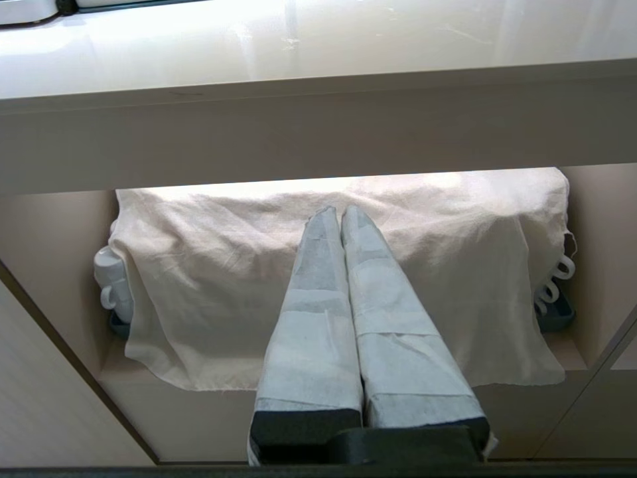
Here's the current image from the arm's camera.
Input: Would you say the draped cloth near (x=240, y=292) or the spot at (x=553, y=87) is farther from the camera? Answer in a sentence.
Output: My answer is the draped cloth near (x=240, y=292).
Input: what's the real distance the spot at (x=370, y=87) to the draped cloth near (x=240, y=292)
Round it. Tell me briefly.
Output: ~43cm
Input: Which of the spot at (x=501, y=25) or the spot at (x=89, y=382) is the shorter distance from the camera? Answer in a sentence.
Output: The spot at (x=501, y=25) is in front.
Input: How far does the spot at (x=600, y=181) lie from the point of view of this shot? Round it. Tell me briefly.
Output: 64cm, roughly.
